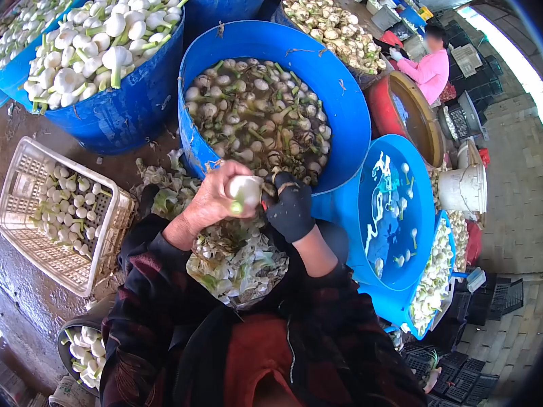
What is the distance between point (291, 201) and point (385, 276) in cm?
63.5

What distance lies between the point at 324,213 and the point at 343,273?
361 mm

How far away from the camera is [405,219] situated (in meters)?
0.766

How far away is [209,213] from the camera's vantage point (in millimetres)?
292

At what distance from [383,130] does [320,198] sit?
0.484 metres

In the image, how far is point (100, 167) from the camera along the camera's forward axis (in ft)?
2.121

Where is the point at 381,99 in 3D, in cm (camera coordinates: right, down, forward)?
(52.2, -47.9, 78.6)

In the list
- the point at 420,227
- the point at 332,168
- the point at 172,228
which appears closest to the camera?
the point at 172,228

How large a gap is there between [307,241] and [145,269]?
9.94 inches

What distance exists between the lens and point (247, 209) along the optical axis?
31.2 cm

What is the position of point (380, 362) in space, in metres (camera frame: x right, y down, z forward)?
(0.153, 0.214, 0.193)

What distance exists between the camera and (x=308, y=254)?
33.2cm

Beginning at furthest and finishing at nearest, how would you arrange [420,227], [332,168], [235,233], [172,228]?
[420,227], [332,168], [235,233], [172,228]

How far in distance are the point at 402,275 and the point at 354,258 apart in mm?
364

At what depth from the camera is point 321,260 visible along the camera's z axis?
32.9 centimetres

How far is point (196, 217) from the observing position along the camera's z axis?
0.965 ft

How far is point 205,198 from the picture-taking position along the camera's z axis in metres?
0.294

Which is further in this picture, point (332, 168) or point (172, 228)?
point (332, 168)

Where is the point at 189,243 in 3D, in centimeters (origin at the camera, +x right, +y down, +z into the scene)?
(-12.7, 6.3, 30.5)

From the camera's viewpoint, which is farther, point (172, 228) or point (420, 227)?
point (420, 227)

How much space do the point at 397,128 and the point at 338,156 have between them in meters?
0.352

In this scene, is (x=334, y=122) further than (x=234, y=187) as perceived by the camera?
Yes

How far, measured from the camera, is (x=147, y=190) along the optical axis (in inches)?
27.33
